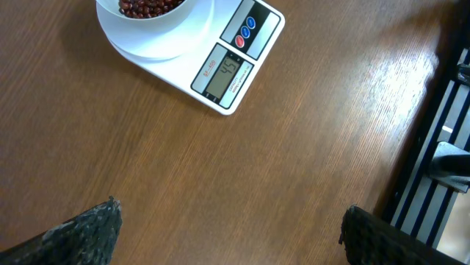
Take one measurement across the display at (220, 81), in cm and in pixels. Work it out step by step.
True size ≈ 5.1 cm
Edge pixels: (213, 94), (233, 60)
Size in the image = √((233 − 213)² + (94 − 60)²) = 39 px
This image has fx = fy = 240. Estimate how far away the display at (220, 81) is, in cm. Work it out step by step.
Distance = focal length × true size ÷ size in the image = 240 × 5.1 ÷ 39 = 31.4 cm
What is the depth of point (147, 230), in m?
0.30
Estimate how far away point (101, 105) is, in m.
0.31
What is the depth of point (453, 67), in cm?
30.6
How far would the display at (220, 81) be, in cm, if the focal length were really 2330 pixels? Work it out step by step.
Distance = focal length × true size ÷ size in the image = 2330 × 5.1 ÷ 39 = 304.7 cm
